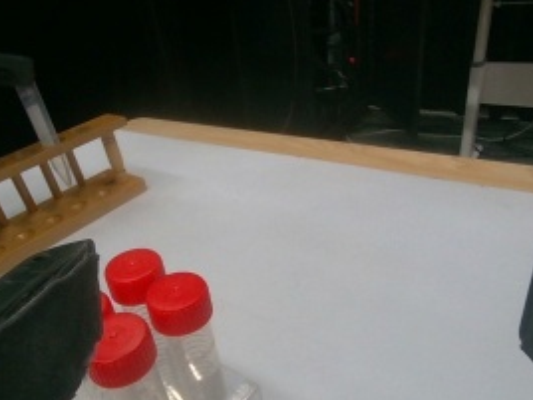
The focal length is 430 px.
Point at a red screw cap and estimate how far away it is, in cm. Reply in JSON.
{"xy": [136, 267], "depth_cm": 15.5}
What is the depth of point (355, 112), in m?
2.113
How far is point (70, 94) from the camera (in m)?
1.376
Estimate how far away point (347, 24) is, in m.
2.012
